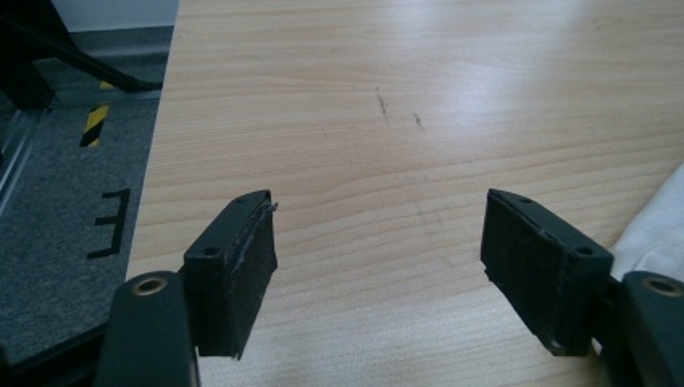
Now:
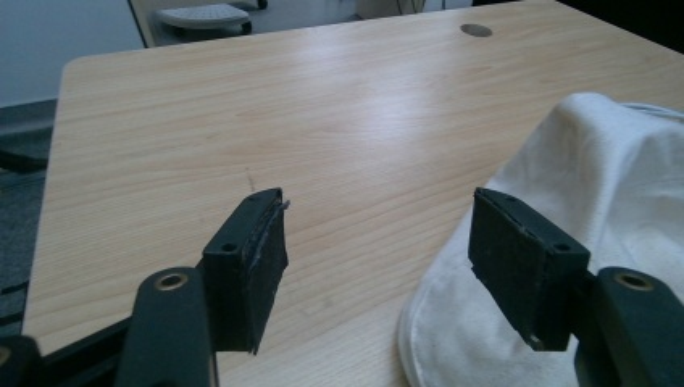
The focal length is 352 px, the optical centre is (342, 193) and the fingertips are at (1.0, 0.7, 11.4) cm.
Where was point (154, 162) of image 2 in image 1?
[274, 67]
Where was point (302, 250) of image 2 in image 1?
[443, 188]
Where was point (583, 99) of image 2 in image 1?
out of view
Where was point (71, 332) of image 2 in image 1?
[183, 227]
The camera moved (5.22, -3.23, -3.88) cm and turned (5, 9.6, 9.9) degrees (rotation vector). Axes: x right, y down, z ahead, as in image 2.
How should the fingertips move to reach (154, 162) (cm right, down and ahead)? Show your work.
In image 1: (274, 67)
Lens distortion: small
With the camera's turn undone = (274, 67) rotated by (-5, -9.6, -9.9) degrees = (194, 114)
Shift in y = 114 - 162 = -48 px
Pixels from centre = 114 - 193 = -79 px
Depth = (focal length * move down - pixels from centre * move ahead) / shift = (352 * (-3.23) - (-79) * (-3.88)) / (-48) = (-1136.96 - 306.52) / (-48) = -1443.48 / (-48) = 30.1 cm
Right of the camera ~ -16.2 cm
Down from the camera ~ -2.7 cm
From the fingertips = (right, down, depth) - fingertips = (-16.2, -2.7, 30.1) - (1.0, 0.7, 11.4) = (-17.2, -3.4, 18.7) cm
If I closed now, would that point be between the fingertips? no
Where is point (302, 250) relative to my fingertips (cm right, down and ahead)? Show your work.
In image 1: (443, 188)
Lens distortion: small
With the camera's turn undone = (443, 188) rotated by (-5, -9.6, -9.9) degrees = (382, 207)
Shift in x = 382 - 302 = 80 px
Pixels from centre = 382 - 342 = 40 px
Depth = (focal length * move right - pixels from centre * move ahead) / shift = (352 * 5.22 - 40 * (-3.88)) / 80 = (1837.44 - (-155.2)) / 80 = 1992.64 / 80 = 24.9 cm
Right of the camera = (x - centre x) * depth / focal length = (302 - 342) * 24.9 / 352 = -2.8 cm
Down from the camera = (y - centre y) * depth / focal length = (250 - 193) * 24.9 / 352 = 4.0 cm
From the fingertips = (right, down, depth) - fingertips = (-2.8, 4.0, 24.9) - (1.0, 0.7, 11.4) = (-3.8, 3.3, 13.5) cm
If I closed now, would that point be between the fingertips? no
